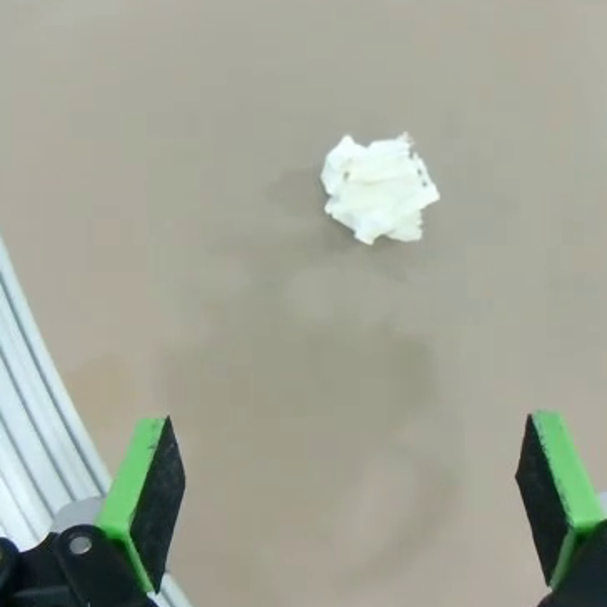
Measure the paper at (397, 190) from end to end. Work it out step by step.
Actual size ~ 6.5 cm
Opposite edges: (326, 190), (436, 190)
Apparent size = 436 - 326 = 110 px
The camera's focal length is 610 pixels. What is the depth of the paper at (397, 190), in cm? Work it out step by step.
Depth = focal length * actual size / apparent size = 610 * 6.5 / 110 = 36.0 cm
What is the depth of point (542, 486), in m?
0.120
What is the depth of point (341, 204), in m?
0.362
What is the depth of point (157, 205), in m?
0.367
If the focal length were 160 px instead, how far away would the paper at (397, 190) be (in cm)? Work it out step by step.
Depth = focal length * actual size / apparent size = 160 * 6.5 / 110 = 9.5 cm
